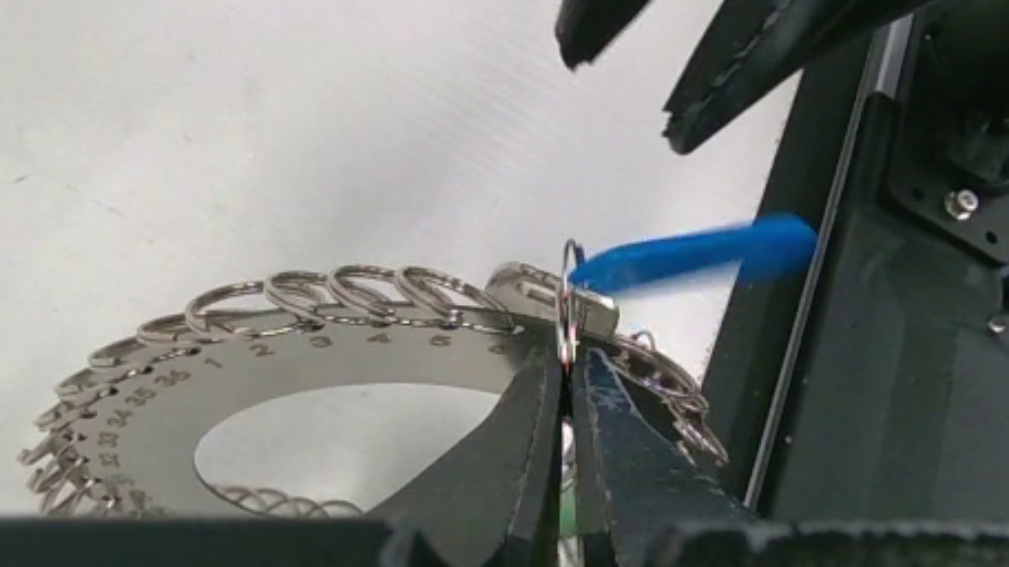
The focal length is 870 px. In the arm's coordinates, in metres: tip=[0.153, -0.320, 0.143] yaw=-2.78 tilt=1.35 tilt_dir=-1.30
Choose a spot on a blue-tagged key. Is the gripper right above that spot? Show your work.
Blue-tagged key: at (622, 269)
Going straight down, the gripper lands at: (422, 499)
Gap right in the image ~ 0.009 m
Gap up in the image ~ 0.018 m
Image right, in the arm's axes = (cos(yaw), sin(yaw)) = (cos(-2.78), sin(-2.78)) = (-0.935, -0.354)
Image up, in the arm's axes = (-sin(yaw), cos(yaw)) = (0.354, -0.935)
Move = gap right * image right + gap up * image up = 0.009 * (-0.935, -0.354) + 0.018 * (0.354, -0.935) = (-0.002, -0.020) m
Target = tip + move = (0.153, -0.320) + (-0.002, -0.020) = (0.151, -0.340) m
Length of the move = sqrt((-0.002)**2 + (-0.020)**2) = 0.02010 m
Lined up (within 0.02 m)? 0.02010 >= 0.02, so no
